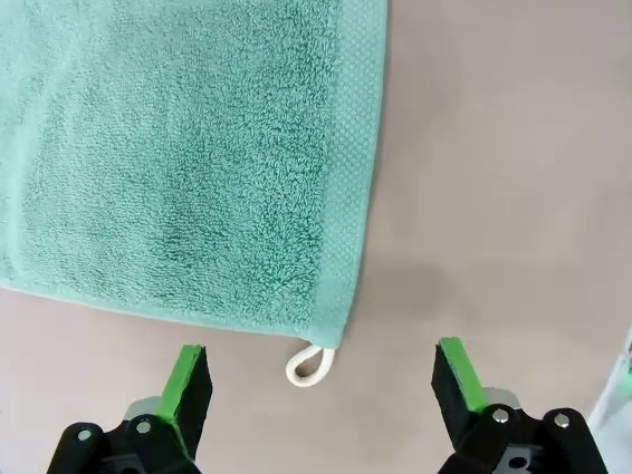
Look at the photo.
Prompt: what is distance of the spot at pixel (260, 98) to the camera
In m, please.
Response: 0.16

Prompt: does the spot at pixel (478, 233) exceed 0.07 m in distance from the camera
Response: yes

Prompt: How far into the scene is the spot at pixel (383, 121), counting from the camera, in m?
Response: 0.15

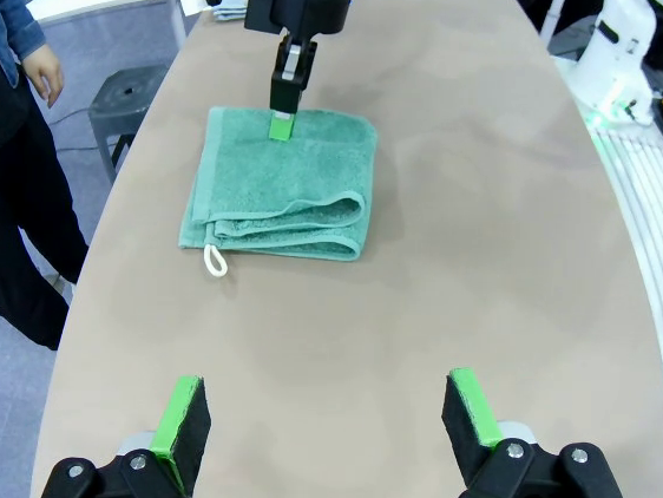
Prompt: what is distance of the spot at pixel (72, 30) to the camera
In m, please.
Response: 2.33

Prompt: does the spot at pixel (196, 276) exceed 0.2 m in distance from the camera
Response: yes

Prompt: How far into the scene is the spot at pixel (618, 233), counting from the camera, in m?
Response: 0.42

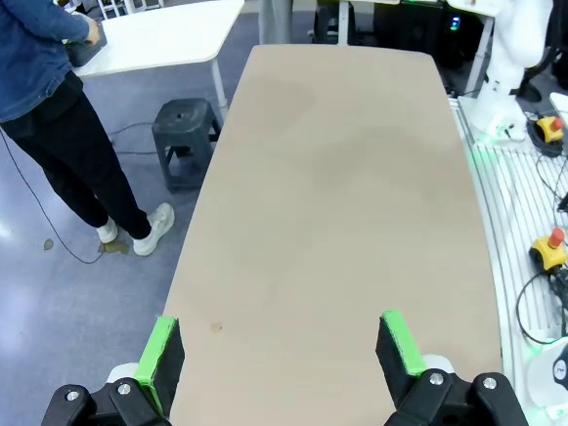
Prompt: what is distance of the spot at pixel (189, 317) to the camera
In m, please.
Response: 0.58

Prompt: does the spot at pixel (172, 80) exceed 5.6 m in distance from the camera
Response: no

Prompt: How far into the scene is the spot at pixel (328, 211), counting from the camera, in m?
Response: 0.69

